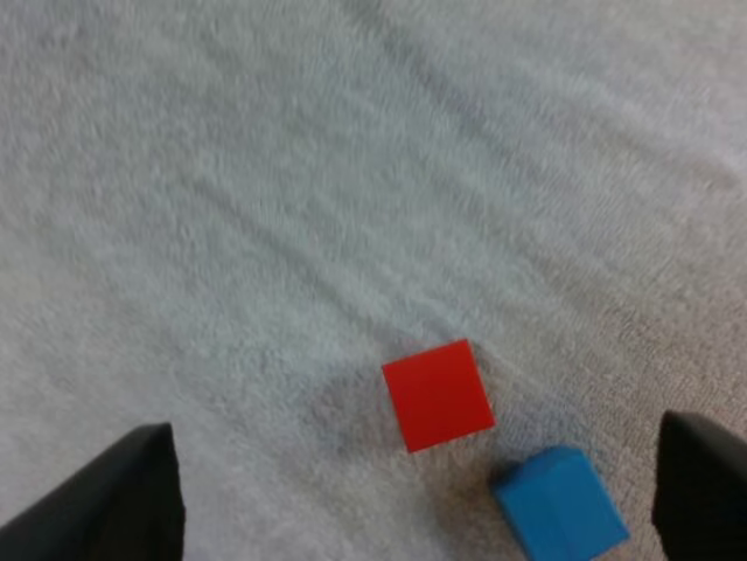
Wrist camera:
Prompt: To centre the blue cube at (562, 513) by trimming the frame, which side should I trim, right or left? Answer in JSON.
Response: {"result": "left"}

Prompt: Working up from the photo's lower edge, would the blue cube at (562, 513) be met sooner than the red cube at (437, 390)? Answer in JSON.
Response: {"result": "yes"}

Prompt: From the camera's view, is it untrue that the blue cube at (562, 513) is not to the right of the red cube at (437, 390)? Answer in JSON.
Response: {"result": "yes"}

